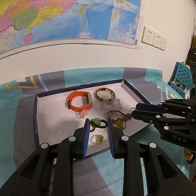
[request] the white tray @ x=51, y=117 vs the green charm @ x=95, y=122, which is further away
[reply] The white tray, I'd say.
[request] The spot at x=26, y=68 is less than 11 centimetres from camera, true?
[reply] Nope.
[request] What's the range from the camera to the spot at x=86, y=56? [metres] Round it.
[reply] The depth is 0.30 metres.
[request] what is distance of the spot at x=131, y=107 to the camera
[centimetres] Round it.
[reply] 26 centimetres from the camera.
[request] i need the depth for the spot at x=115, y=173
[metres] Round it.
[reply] 0.13 metres.
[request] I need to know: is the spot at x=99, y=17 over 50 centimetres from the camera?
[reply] Nope.
